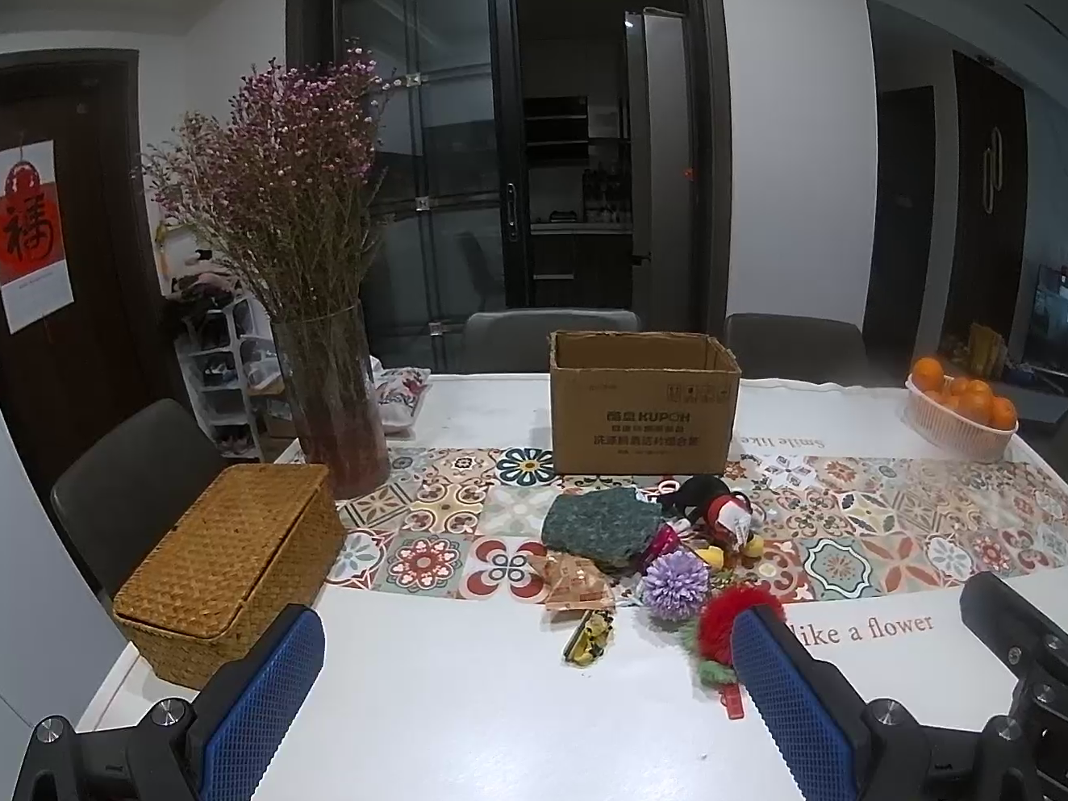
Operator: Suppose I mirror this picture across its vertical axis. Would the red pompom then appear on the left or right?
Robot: Left.
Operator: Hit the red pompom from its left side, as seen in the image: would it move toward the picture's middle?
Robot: No.
